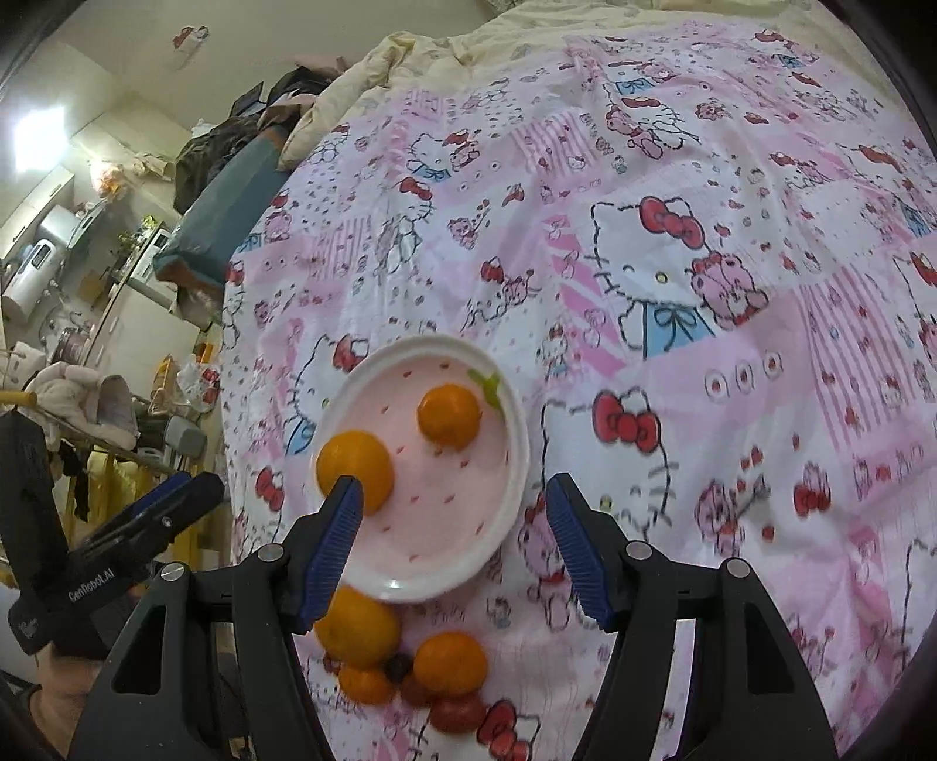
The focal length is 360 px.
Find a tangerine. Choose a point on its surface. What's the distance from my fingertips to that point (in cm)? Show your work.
Where the fingertips would meet: pixel (457, 489), depth: about 12.9 cm
Tangerine: pixel (352, 453), depth: about 24.3 cm
Ahead = object depth - fingertip depth = 24.3 - 12.9 = 11.4 cm
Right of the fingertips: about -7.2 cm
Down from the fingertips: about 0.8 cm
Straight-line distance = sqrt(ahead^2 + right^2 + down^2) = sqrt(11.4^2 + (-7.2)^2 + 0.8^2) = 13.5 cm
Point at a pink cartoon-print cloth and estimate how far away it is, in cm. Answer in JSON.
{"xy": [681, 233], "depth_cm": 20.6}
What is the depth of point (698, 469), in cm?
16.0
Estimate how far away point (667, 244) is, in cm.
21.1
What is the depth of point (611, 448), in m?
0.193
